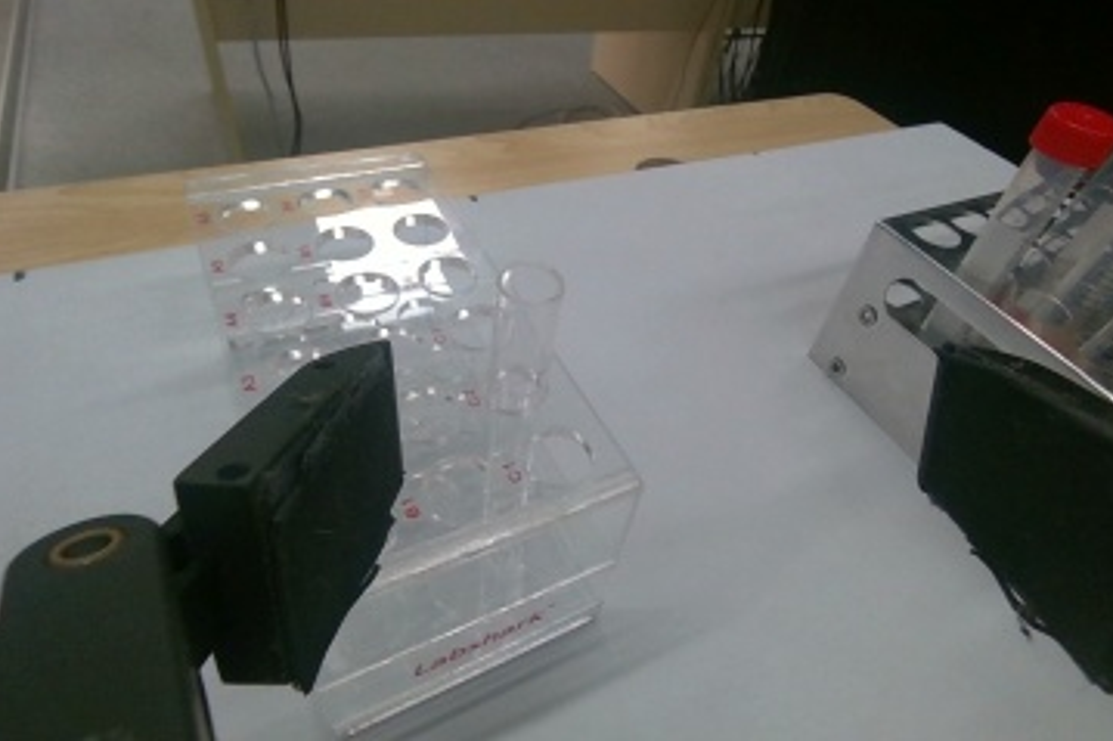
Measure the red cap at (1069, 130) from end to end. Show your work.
Real span: about 2.1 cm
Edge pixels: (1042, 117), (1109, 150)
Span in pixels = sqrt((1109 - 1042)^2 + (150 - 117)^2) = 75 px
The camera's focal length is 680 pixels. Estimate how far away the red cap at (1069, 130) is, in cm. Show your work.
Depth = focal length * real span / span in pixels = 680 * 2.1 / 75 = 19.0 cm
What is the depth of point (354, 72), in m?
2.04
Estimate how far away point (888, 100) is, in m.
1.20
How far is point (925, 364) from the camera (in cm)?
25.8
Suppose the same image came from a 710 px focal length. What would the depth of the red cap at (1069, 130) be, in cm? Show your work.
Depth = focal length * real span / span in pixels = 710 * 2.1 / 75 = 19.9 cm
